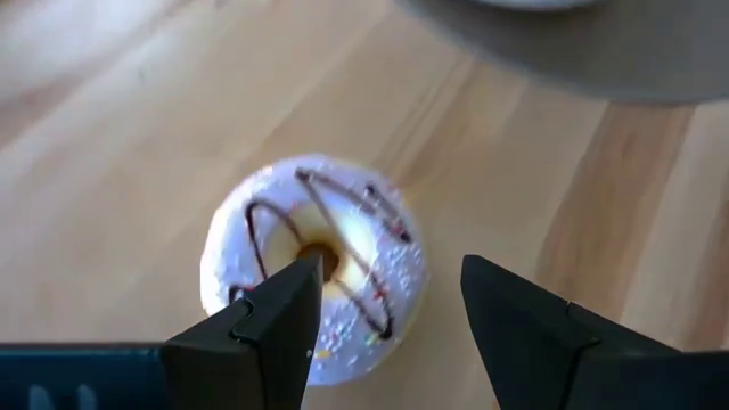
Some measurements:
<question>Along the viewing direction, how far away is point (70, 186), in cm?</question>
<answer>Approximately 16.0 cm.</answer>
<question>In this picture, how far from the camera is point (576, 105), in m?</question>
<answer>Estimated at 0.203 m.</answer>
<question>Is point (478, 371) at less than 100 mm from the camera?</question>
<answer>no</answer>
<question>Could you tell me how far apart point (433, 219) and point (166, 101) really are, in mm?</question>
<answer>Around 141 mm, point to point.</answer>
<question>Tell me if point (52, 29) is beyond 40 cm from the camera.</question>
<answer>no</answer>
